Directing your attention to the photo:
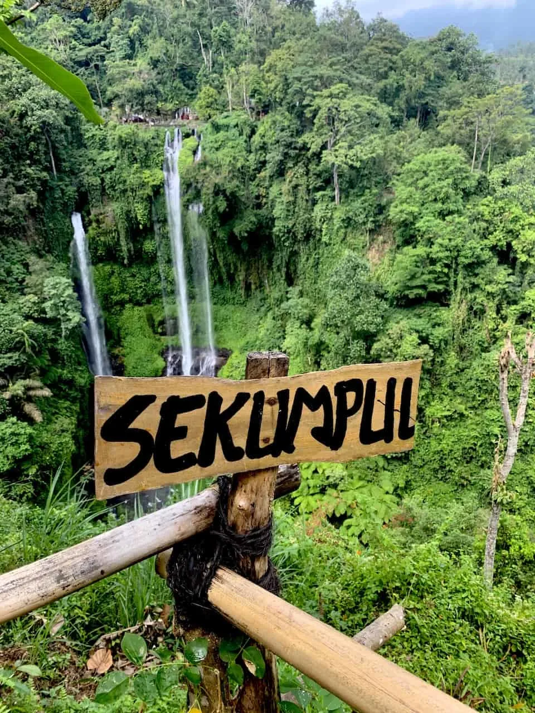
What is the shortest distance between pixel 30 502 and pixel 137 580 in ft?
15.8

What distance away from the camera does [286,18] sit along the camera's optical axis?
1463 cm

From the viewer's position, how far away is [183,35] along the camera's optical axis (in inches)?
588

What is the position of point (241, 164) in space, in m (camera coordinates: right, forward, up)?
(-0.66, 11.27, 4.80)

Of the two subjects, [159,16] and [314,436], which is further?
[159,16]

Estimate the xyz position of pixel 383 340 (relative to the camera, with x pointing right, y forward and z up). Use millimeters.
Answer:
(1993, 7758, 272)

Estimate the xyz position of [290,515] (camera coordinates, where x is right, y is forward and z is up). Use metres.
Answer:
(0.21, 4.19, -1.47)

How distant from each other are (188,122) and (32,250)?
623 cm

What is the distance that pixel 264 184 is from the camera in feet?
37.3

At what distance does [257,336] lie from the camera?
12.1 meters

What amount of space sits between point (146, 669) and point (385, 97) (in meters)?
14.4

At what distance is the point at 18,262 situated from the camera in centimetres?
942

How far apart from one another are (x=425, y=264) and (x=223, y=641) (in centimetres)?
805

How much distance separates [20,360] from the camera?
7320mm

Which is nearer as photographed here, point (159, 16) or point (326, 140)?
point (326, 140)

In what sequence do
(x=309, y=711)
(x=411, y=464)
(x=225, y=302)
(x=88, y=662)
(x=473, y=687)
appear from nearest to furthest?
(x=309, y=711)
(x=88, y=662)
(x=473, y=687)
(x=411, y=464)
(x=225, y=302)

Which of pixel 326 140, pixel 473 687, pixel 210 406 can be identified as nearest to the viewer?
pixel 210 406

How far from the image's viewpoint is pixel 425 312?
8234 millimetres

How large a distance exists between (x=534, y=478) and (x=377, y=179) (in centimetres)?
655

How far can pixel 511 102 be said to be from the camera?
977 centimetres

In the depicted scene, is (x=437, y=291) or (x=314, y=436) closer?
(x=314, y=436)

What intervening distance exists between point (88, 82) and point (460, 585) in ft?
52.9

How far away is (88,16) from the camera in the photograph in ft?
52.0
